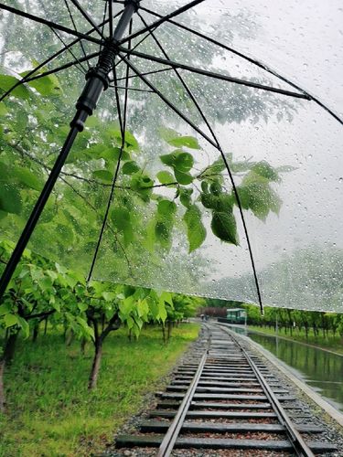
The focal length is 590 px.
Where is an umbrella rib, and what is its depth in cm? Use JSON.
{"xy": [118, 164], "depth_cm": 103.6}
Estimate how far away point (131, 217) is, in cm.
105.8
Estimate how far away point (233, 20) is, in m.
0.91
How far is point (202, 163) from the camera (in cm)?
99.7
